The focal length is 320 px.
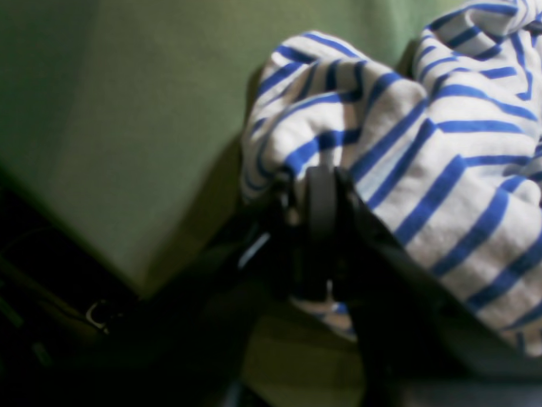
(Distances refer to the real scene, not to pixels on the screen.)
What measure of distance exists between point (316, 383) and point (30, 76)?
196 mm

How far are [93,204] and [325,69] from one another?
4.78 inches

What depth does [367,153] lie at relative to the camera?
0.14 metres

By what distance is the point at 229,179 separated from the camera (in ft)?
0.55

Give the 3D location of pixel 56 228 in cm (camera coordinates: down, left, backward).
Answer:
(1.1, 9.1, -14.7)

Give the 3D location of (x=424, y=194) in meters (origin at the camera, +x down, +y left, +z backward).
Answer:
(-0.004, -0.068, -0.135)

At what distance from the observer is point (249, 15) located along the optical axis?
0.20 metres

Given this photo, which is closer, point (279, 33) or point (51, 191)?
point (51, 191)

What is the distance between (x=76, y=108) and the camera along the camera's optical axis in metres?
0.16

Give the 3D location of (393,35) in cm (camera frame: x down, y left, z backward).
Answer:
(-11.9, -8.7, -21.9)

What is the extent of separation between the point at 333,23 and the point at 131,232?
178mm

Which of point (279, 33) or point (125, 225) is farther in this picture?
point (279, 33)

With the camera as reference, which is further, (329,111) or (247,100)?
(247,100)

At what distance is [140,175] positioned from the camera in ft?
0.52

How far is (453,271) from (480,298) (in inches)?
0.78

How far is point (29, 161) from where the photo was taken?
0.15m

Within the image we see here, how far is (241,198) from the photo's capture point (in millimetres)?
161

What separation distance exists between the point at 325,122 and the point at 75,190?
0.376 feet

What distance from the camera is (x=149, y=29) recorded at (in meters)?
0.18

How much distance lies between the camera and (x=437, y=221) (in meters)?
0.14

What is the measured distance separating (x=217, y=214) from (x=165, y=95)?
0.223ft
